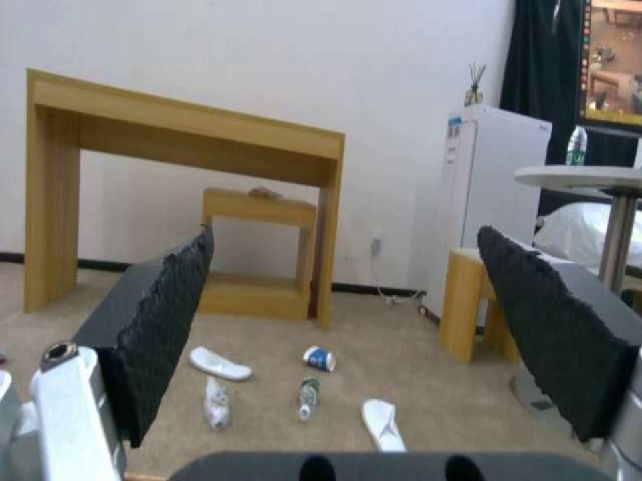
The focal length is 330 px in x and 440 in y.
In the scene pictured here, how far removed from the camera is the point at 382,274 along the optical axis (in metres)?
2.379

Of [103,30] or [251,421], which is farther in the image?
[103,30]

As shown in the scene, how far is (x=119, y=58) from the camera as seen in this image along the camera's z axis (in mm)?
1877

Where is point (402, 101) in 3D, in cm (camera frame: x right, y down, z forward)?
(56.3, -73.9, 228.0)

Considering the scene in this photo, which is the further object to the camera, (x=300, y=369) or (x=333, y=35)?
(x=333, y=35)

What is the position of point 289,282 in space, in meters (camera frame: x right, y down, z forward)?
(-0.201, 0.191, 1.995)

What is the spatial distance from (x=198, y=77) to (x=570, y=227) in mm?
2634

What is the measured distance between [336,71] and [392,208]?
0.819 metres

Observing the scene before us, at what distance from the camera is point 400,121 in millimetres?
2292

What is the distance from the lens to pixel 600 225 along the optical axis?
7.107 ft

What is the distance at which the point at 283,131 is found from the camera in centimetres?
153.6

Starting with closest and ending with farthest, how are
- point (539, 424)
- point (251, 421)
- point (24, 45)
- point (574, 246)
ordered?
point (251, 421)
point (539, 424)
point (24, 45)
point (574, 246)

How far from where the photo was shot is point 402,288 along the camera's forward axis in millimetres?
2425

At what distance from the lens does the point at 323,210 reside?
5.884 ft

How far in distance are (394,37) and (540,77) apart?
4.009ft

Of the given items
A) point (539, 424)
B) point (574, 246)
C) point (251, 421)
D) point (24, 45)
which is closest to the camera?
point (251, 421)

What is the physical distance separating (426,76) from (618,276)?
1.512 m

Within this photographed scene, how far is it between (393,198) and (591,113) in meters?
1.373

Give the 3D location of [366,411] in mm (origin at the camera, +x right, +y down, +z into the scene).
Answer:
(146, 427, 1078)

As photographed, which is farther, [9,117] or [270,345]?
[9,117]

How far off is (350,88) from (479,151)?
0.889m

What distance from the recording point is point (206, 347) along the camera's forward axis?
1335mm

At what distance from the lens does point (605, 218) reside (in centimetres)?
218.8
